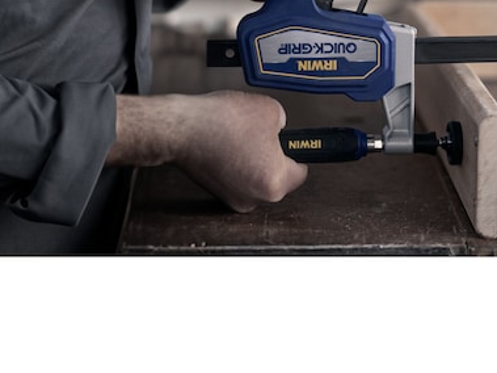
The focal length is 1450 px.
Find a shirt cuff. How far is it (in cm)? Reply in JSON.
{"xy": [72, 156], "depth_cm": 105.4}
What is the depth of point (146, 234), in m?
1.06
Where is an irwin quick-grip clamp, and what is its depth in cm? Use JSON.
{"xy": [325, 38], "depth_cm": 109.2}
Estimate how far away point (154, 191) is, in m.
1.15
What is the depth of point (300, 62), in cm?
109.8
